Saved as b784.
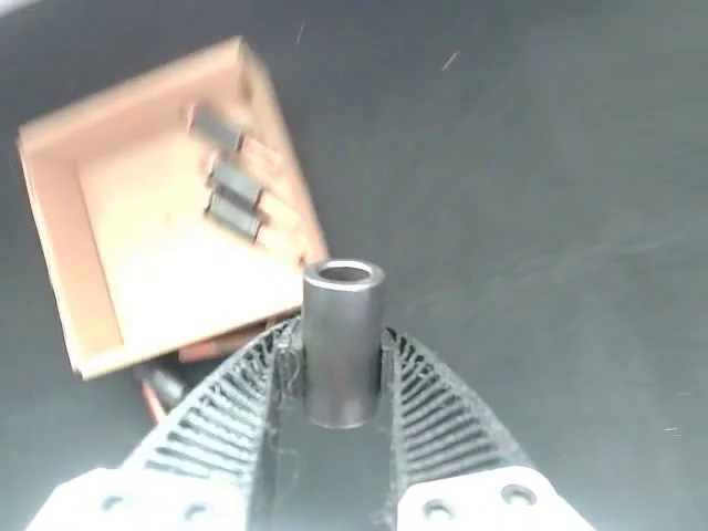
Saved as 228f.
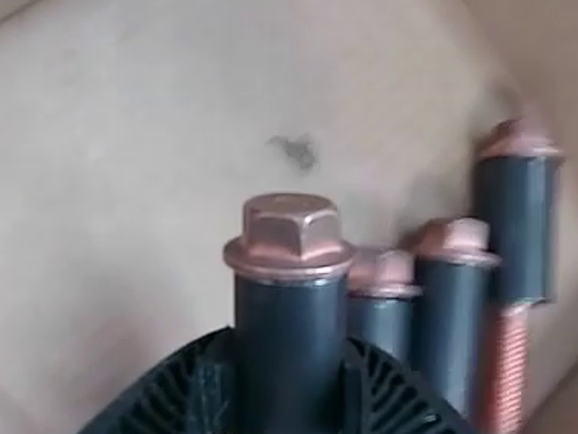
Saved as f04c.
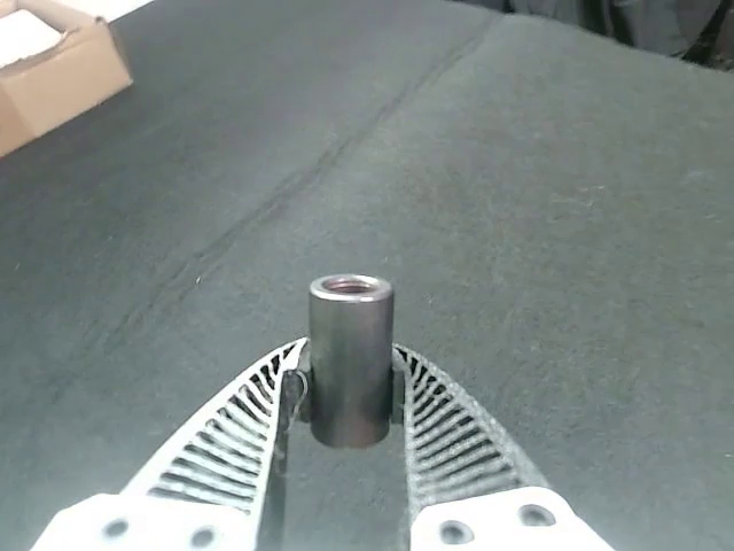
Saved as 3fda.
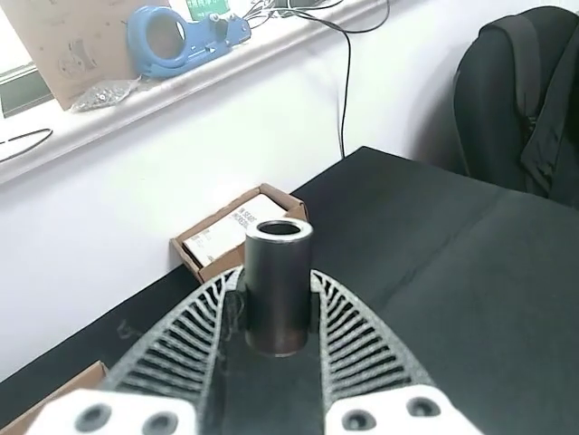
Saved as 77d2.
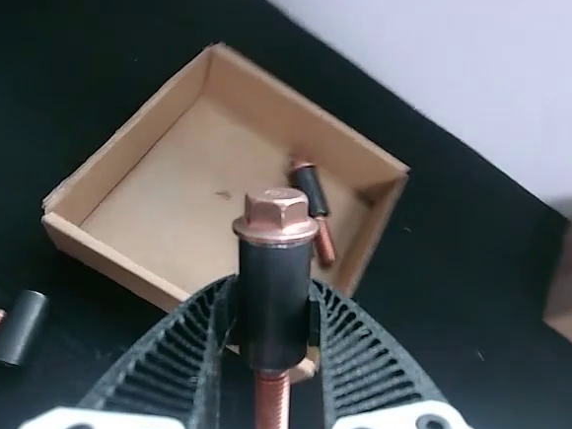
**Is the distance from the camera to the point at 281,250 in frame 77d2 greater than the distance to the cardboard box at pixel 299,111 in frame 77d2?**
No.

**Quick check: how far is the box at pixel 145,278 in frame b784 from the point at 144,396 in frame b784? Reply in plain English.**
Roughly 78 millimetres.

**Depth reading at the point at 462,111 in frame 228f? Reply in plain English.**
It's 201 millimetres away.

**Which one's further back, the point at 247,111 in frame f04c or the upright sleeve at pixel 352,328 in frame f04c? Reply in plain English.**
Farther: the point at 247,111 in frame f04c

